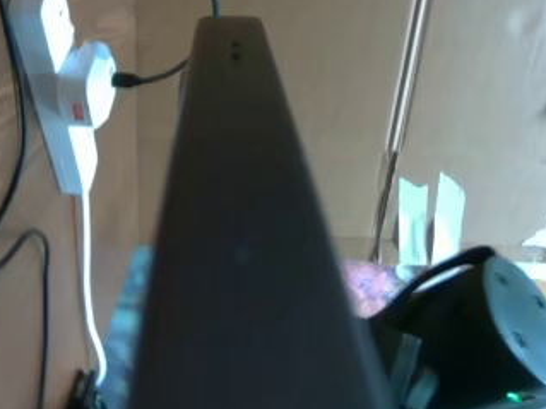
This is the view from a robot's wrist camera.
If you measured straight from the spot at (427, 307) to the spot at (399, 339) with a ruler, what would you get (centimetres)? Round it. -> I get 2 centimetres.
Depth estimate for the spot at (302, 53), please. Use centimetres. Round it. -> That's 89 centimetres.
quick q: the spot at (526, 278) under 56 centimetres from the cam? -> Yes.
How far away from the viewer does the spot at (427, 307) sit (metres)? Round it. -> Maybe 0.24 metres.
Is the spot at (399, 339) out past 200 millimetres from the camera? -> Yes.
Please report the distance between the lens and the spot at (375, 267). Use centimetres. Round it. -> It's 108 centimetres away.
